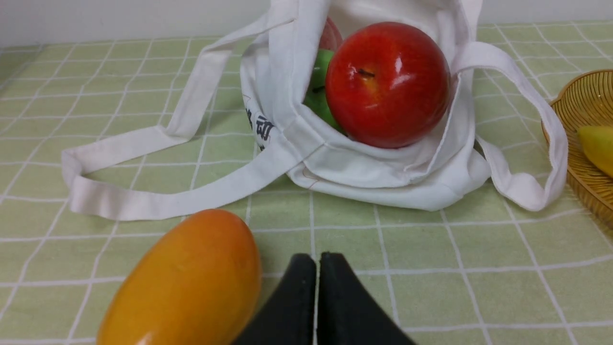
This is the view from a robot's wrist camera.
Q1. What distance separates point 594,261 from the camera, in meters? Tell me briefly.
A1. 0.281 m from the camera.

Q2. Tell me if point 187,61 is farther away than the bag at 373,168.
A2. Yes.

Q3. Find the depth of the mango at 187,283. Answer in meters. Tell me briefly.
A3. Around 0.207 m.

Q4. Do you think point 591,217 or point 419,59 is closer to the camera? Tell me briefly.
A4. Point 419,59 is closer.

